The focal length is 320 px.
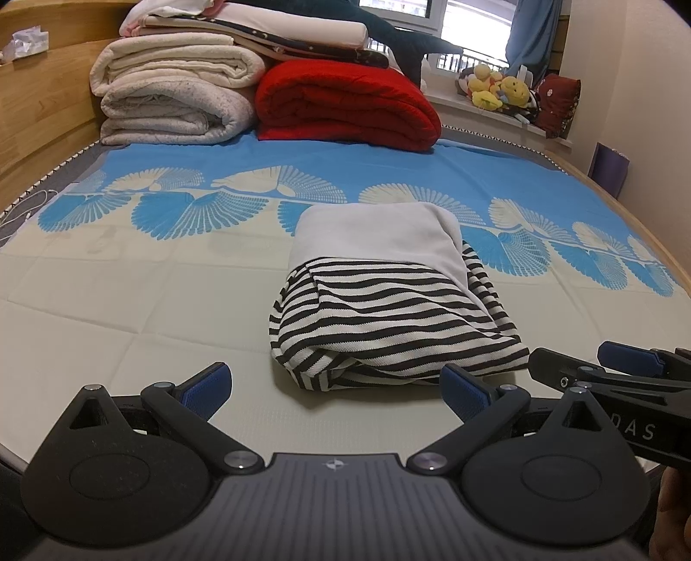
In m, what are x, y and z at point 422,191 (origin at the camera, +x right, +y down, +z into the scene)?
(0.197, -0.235, 0.725)

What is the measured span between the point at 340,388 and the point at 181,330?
0.203 m

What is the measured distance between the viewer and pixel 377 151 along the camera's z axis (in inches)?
36.13

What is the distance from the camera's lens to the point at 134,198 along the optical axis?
57.8cm

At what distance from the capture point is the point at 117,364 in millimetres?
304

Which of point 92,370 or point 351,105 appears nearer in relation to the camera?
point 92,370

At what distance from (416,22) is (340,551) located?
101.26 inches

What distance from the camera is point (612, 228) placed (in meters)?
0.803

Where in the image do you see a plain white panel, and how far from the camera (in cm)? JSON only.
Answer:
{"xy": [378, 234], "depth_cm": 38.8}

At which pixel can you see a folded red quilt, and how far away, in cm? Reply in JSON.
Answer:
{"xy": [346, 103], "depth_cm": 83.4}

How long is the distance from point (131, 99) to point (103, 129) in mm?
177

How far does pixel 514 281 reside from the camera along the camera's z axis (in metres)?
0.498

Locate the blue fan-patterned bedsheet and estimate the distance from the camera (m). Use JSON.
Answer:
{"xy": [130, 302], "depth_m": 0.375}

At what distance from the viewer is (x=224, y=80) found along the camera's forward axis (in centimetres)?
78.6

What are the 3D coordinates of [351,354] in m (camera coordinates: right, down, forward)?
(0.010, 0.055, 0.276)

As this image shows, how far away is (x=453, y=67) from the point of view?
1.839 meters

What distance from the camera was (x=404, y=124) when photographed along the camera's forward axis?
2.931 feet

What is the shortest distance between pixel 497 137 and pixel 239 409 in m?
1.668

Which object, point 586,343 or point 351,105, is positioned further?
point 351,105

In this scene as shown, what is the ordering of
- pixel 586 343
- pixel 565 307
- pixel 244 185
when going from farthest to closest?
1. pixel 244 185
2. pixel 565 307
3. pixel 586 343
